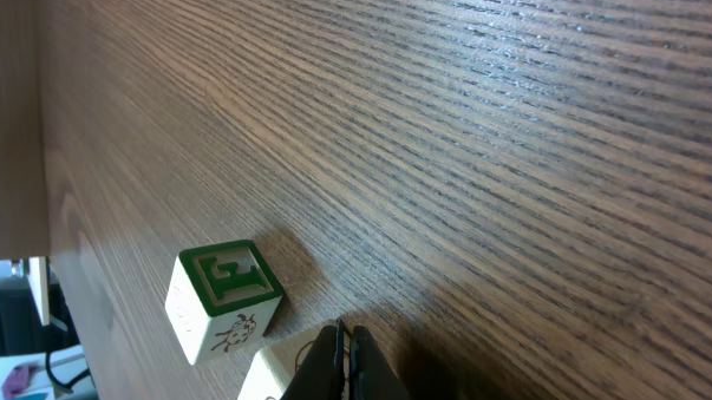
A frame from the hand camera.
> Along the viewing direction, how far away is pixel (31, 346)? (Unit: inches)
About 75.6in.
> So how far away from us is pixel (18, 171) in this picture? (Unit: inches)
About 20.0in.
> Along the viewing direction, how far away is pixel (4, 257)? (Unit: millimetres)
About 548mm.
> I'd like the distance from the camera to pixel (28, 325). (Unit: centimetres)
About 186.9cm.
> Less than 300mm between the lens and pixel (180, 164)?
Yes.
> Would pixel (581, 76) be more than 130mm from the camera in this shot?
No.
